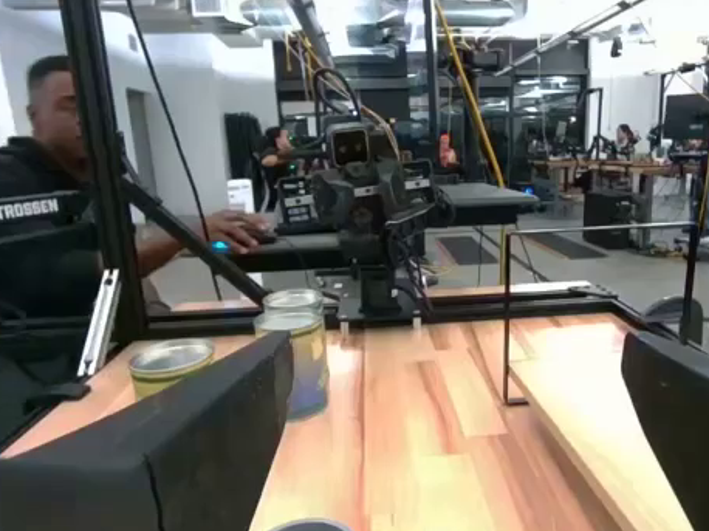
[request] In the wrist view, how should the gripper be shifted to sit in line with the can near (169, 359)? Reply in plain English.
[reply] Go 0.217 m to the left and 0.164 m down.
[request] How far must you still advance to be level with the can near (169, 359)? Reply in plain English.
[reply] Approx. 0.261 m.
